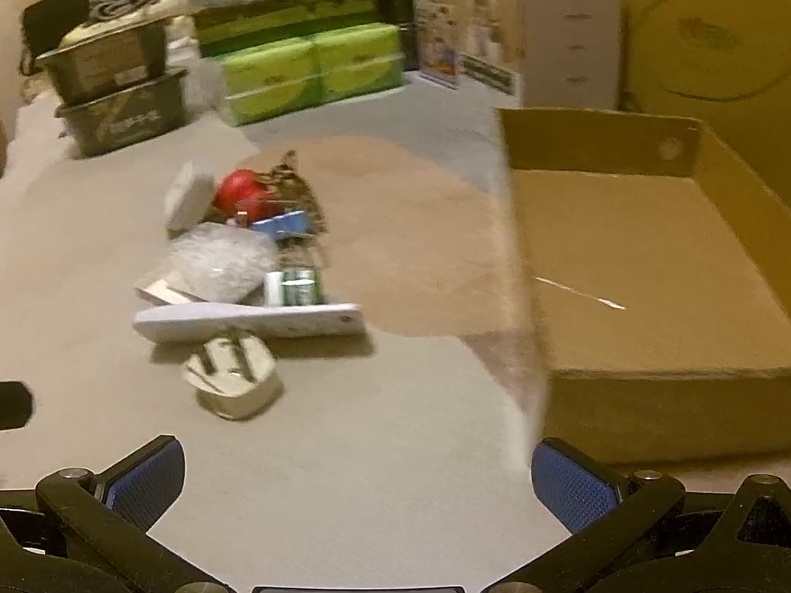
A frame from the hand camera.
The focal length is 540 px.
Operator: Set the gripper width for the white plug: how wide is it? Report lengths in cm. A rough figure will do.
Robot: 5
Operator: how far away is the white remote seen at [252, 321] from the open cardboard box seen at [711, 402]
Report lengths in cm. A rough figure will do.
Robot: 25
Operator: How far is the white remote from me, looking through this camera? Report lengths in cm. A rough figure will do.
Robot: 32
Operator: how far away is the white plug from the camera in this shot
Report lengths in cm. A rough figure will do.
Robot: 29
